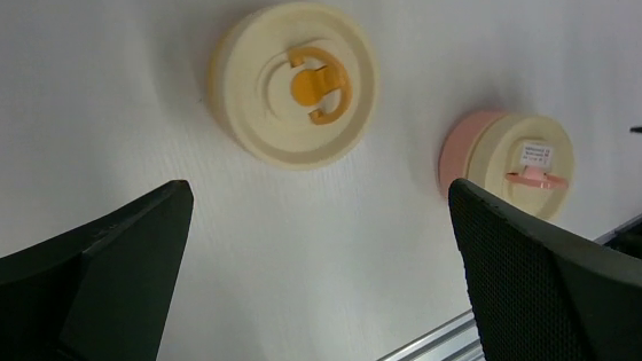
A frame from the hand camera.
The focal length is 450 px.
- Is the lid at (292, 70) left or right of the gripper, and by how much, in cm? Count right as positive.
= -1.6
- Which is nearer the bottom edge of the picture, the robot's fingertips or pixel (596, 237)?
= pixel (596, 237)
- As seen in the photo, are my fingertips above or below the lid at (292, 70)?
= below
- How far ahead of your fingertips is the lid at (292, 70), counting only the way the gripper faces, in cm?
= 14.3
